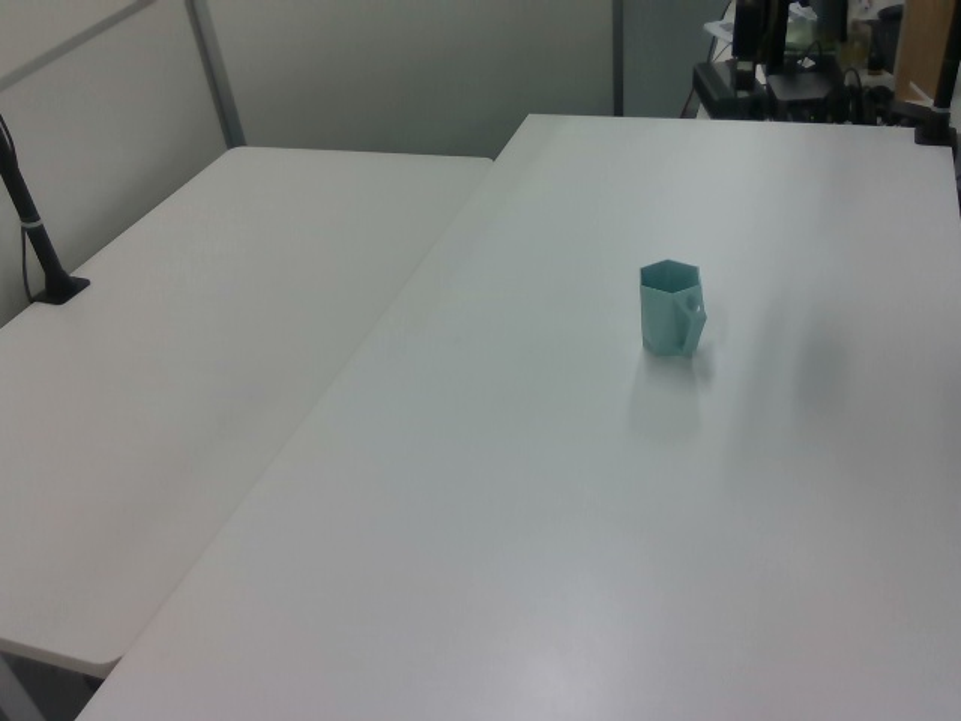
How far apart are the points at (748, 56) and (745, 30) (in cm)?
2.8
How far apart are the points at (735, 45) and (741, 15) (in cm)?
3.1
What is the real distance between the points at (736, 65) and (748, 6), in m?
0.072
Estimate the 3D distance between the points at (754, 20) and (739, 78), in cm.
7.1
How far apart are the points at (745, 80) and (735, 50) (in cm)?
4.4
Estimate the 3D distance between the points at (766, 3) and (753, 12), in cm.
4.9
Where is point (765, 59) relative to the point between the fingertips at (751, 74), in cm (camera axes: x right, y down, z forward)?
2.4, -2.6, 2.6
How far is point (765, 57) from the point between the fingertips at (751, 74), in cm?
4.4
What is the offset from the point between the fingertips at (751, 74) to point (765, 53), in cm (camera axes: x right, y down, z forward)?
2.3, -3.2, 2.2
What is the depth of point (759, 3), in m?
0.969
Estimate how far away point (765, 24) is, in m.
1.007
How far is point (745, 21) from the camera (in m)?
0.990
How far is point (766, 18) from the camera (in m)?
1.007
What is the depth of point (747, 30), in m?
0.985
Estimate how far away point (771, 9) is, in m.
1.010
